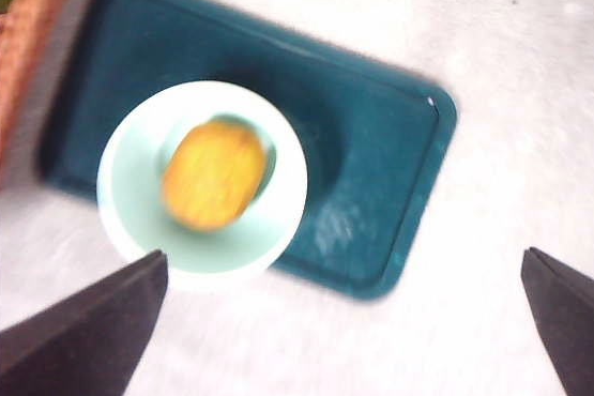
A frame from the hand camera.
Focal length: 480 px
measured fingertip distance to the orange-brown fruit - 19.0 cm.
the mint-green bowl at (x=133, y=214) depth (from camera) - 29.8 cm.
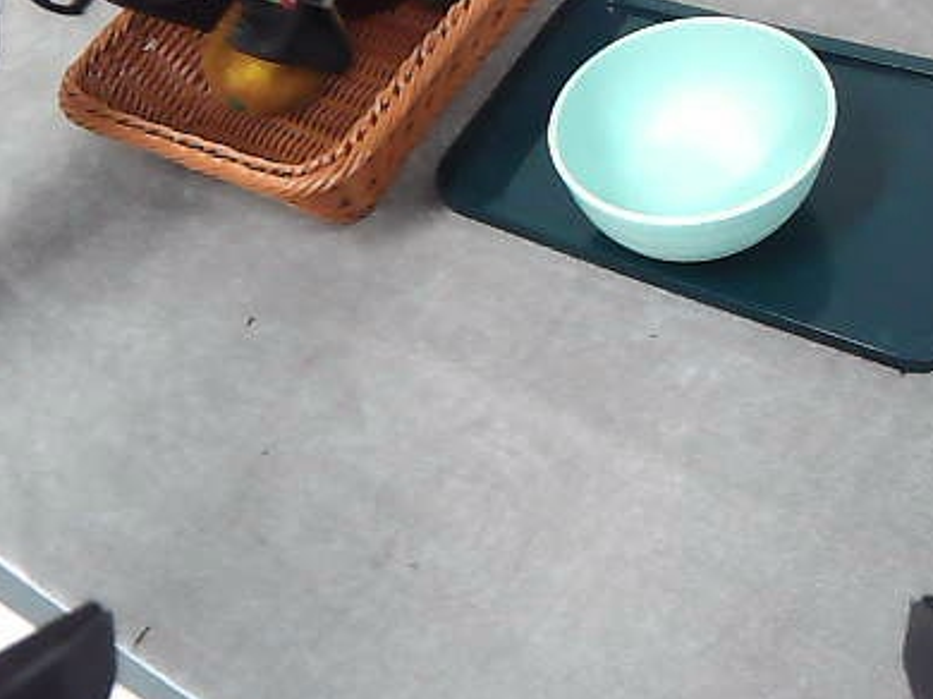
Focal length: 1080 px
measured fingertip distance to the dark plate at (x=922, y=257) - 38.6 cm.
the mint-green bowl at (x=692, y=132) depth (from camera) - 50.7 cm.
